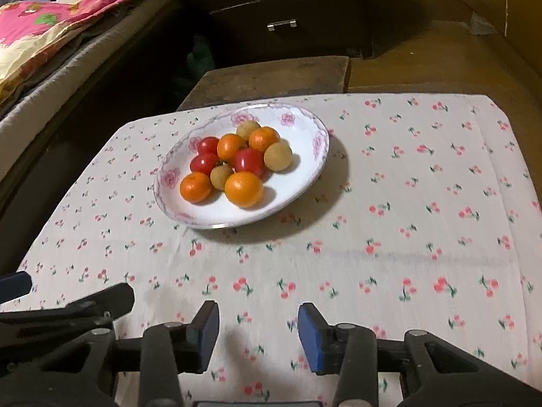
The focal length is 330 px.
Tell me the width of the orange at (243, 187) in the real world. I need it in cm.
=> 3.5
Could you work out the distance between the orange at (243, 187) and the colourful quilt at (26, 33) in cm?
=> 79.1
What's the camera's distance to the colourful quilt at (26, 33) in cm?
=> 57.1
